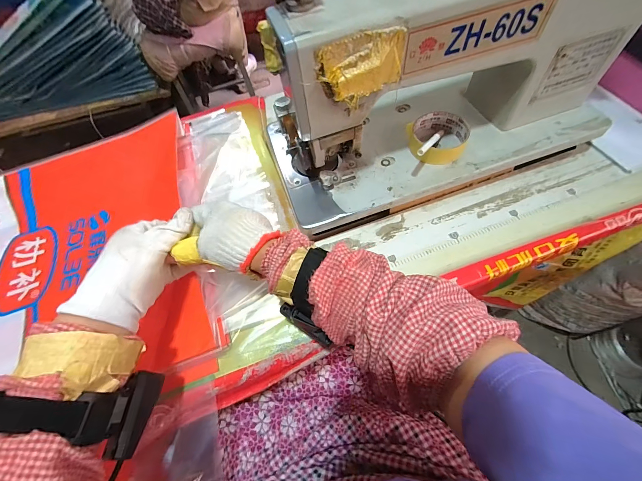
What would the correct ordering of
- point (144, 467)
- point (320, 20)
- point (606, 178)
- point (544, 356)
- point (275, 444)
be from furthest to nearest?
point (544, 356), point (606, 178), point (275, 444), point (144, 467), point (320, 20)

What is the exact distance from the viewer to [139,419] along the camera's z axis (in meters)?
0.255

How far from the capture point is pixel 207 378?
0.337 metres

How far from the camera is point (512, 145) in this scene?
16.52 inches

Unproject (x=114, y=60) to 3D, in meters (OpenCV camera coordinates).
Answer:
(-0.926, -0.809, 1.250)

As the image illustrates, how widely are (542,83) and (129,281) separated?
1.803 ft

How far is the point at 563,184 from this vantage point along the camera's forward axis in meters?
0.442

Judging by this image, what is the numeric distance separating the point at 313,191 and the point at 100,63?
4.797ft

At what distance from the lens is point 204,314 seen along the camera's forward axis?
33.8cm

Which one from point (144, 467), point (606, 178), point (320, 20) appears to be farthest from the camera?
point (606, 178)

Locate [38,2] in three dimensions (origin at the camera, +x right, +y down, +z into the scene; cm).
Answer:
(-110.4, -92.9, 108.8)

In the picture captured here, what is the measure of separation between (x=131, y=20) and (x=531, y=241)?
5.713 feet

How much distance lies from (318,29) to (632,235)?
697mm

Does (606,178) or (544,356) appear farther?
(544,356)

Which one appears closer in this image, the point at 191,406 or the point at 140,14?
the point at 191,406

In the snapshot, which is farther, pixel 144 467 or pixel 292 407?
pixel 292 407

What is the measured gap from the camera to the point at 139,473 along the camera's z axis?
31.0 cm

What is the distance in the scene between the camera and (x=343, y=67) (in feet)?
0.890

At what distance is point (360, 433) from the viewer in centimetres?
37.8

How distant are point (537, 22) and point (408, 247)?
291 mm

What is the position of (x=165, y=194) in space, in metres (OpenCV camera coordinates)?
(-0.259, -0.076, 0.463)

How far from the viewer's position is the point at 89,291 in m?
0.242

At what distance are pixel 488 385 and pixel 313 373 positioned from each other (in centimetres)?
35.8
